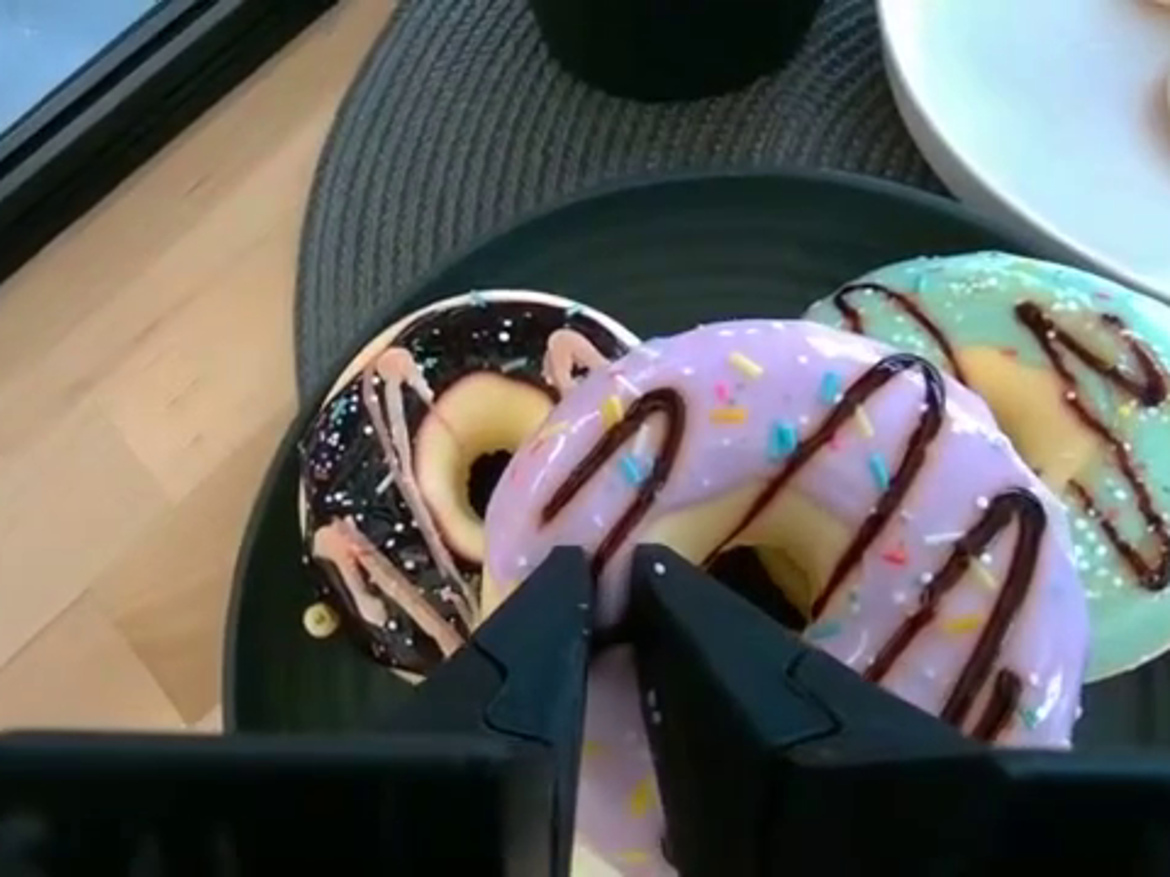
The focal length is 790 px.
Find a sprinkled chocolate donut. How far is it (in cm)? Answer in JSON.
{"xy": [457, 378], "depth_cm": 15.6}
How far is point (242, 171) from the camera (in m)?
0.24
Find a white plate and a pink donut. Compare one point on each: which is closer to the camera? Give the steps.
White plate: pixel (1027, 76), depth: about 19.7 cm
Pink donut: pixel (771, 437), depth: about 10.3 cm
Compare the depths: 10.3 < 19.7
Closer to the camera: pink donut
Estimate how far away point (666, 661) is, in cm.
8.3
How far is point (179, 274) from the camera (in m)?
0.22
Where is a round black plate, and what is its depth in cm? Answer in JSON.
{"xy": [686, 252], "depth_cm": 17.8}
